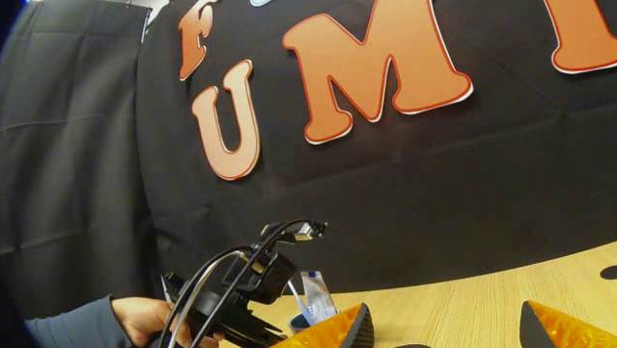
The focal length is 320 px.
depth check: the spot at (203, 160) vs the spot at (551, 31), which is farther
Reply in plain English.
Farther: the spot at (203, 160)

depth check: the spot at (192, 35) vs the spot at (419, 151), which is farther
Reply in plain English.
Farther: the spot at (192, 35)

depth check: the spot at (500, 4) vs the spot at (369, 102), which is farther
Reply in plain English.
Farther: the spot at (369, 102)

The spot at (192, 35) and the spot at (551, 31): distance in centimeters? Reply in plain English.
Roughly 107.5cm.

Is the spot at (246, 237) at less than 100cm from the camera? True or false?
True.

